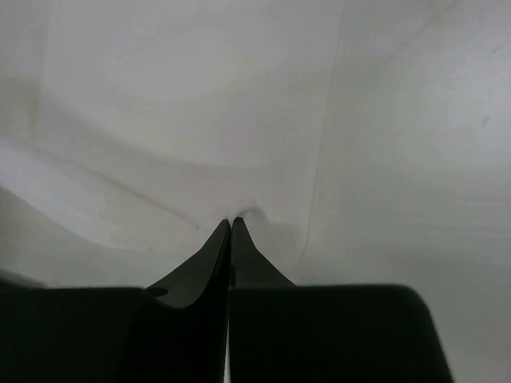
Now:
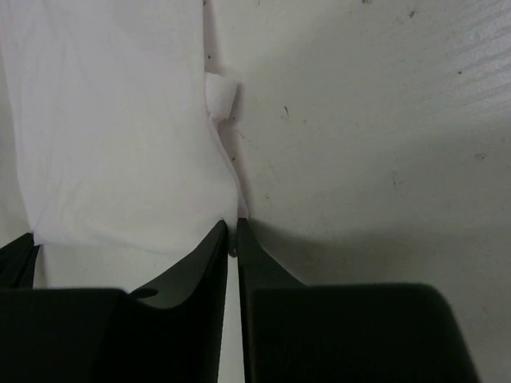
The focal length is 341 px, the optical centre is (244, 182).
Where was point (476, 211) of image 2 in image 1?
out of view
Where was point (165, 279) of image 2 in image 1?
on the gripper
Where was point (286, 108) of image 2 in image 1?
out of view
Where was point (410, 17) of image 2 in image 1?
out of view
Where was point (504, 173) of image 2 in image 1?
out of view
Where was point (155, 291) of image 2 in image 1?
on the gripper
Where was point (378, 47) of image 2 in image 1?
out of view
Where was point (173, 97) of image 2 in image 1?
out of view
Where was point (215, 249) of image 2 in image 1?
on the gripper
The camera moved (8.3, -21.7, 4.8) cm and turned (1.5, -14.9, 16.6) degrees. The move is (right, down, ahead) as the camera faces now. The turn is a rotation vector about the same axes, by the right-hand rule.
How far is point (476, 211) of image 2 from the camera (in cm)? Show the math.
Same point in image 1: out of view, so can't triangulate
Depth by eye: about 9.0 cm
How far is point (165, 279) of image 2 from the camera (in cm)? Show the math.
Same point in image 1: it moves with the camera, so can't triangulate
Depth by eye: about 8.4 cm
